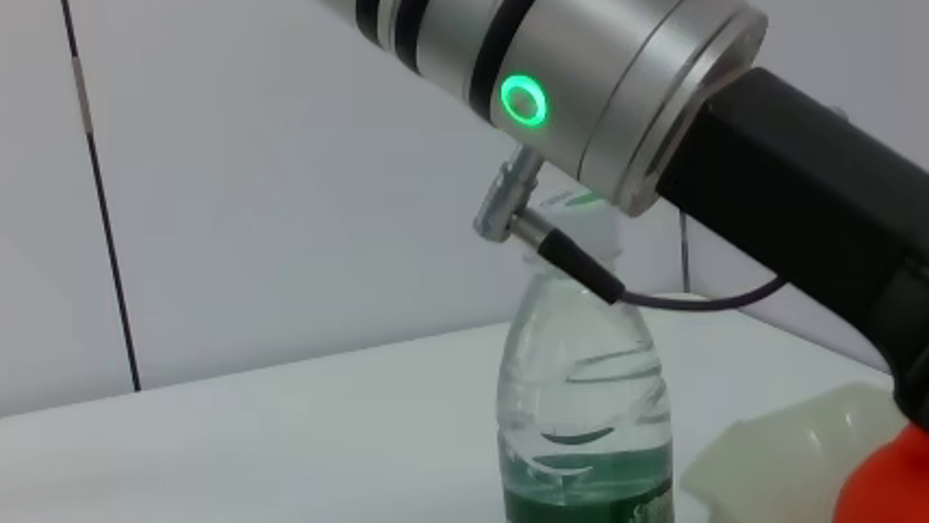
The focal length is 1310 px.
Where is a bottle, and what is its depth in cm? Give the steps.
Pixel: (582, 393)
Edge pixels: (505, 490), (670, 482)
Size in the image = sqrt((670 - 505)^2 + (490 - 482)^2) = 165 px
True size: about 5.5 cm
Depth = focal length * true size / size in the image = 1310 * 5.5 / 165 = 43.7 cm
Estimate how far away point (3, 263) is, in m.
0.819
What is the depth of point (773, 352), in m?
0.823
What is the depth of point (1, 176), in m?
0.805
